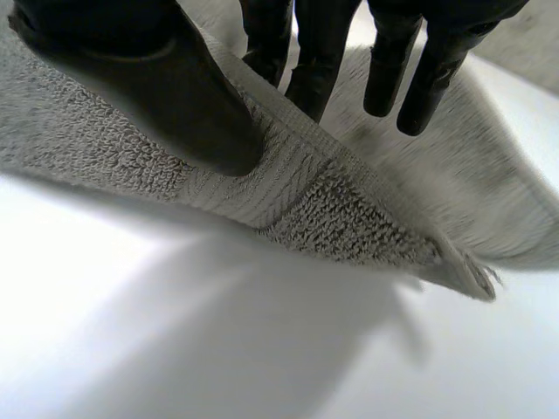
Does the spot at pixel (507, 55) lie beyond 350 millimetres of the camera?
Yep.
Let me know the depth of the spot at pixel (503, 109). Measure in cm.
47.6 centimetres.
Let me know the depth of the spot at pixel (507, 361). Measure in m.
0.196 metres.
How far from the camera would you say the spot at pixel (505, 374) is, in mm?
191 millimetres.
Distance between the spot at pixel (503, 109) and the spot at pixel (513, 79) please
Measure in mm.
143 millimetres.
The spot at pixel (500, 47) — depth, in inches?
22.9 inches.
